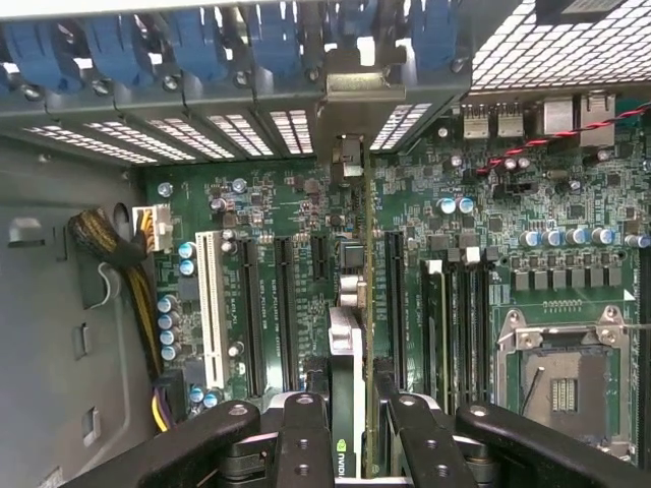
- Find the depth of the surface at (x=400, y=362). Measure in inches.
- About 9.0 inches
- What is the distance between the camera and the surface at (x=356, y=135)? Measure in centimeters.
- About 14.4 centimeters
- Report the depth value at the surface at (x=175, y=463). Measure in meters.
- About 0.080 meters
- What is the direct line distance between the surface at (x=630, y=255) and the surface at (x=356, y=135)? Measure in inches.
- About 7.4 inches
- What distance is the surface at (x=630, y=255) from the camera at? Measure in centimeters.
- About 22.6 centimeters
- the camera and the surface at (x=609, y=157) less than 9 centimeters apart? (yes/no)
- No
